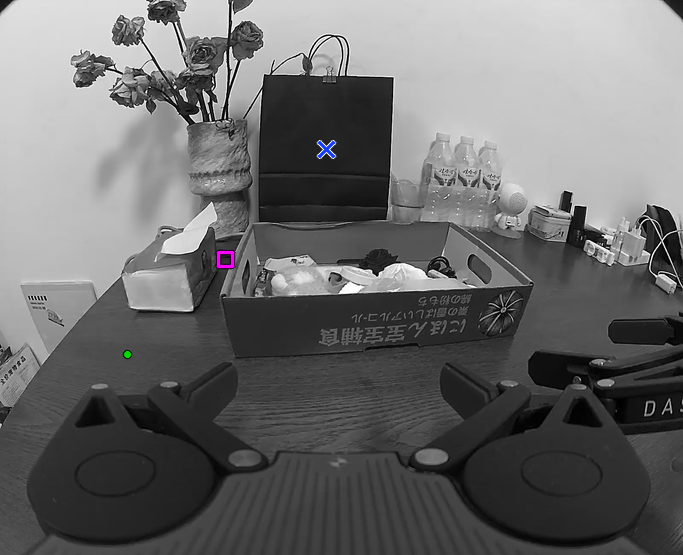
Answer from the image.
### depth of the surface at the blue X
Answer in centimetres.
~56.6 cm

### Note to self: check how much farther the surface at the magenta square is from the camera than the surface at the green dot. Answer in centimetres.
~22.6 cm

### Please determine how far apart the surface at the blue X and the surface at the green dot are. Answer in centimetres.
~48.1 cm

